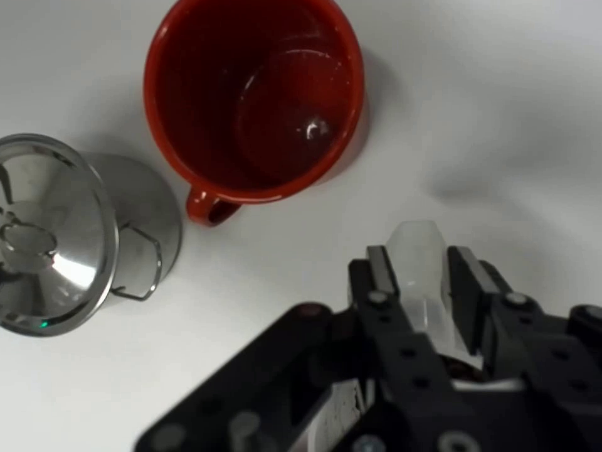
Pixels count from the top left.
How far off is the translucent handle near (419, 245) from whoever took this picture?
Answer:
about 18.1 cm
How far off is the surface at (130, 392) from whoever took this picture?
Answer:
about 31.3 cm
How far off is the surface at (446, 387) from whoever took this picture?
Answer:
about 8.7 cm
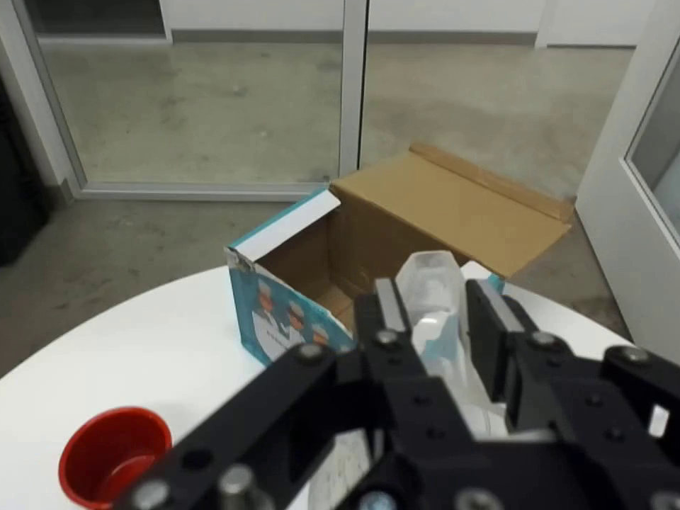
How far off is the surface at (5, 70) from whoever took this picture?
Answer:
about 183.2 cm
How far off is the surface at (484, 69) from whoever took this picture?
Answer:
about 309.4 cm
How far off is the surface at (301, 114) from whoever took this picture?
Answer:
about 227.1 cm
